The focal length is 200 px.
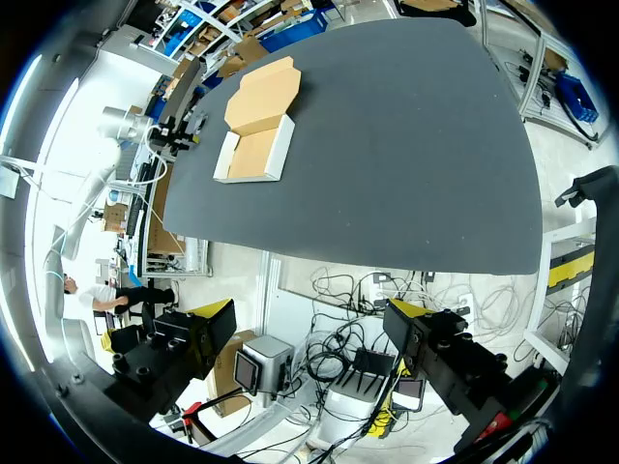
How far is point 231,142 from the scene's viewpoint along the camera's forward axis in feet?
1.599

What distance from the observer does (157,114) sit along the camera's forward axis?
58.73 inches

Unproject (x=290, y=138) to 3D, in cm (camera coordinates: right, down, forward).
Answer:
(-4.5, -20.0, 40.2)

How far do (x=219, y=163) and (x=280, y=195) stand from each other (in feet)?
0.739

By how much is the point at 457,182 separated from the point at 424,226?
3.50 inches

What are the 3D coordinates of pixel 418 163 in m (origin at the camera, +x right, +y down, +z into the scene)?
(0.164, -0.106, 0.271)

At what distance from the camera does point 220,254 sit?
5.380ft

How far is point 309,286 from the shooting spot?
45.05 inches

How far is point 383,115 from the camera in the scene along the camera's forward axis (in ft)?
1.004

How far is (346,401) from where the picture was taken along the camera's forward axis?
65.1 cm

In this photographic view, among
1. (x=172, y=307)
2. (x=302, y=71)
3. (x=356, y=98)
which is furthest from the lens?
(x=172, y=307)

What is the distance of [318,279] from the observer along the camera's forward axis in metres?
1.121

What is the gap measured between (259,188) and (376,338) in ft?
2.812

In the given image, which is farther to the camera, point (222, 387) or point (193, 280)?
point (193, 280)

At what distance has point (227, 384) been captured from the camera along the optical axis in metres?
1.011

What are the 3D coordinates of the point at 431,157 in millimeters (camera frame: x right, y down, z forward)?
(185, -117, 260)

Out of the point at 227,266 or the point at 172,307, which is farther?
the point at 172,307

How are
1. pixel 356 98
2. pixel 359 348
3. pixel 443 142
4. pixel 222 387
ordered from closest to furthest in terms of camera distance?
1. pixel 443 142
2. pixel 356 98
3. pixel 359 348
4. pixel 222 387

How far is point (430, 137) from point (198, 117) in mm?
876

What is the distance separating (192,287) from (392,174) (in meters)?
2.199

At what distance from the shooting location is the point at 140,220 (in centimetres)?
106.5

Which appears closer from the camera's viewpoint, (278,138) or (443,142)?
(443,142)

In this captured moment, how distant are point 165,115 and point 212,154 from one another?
1660 mm
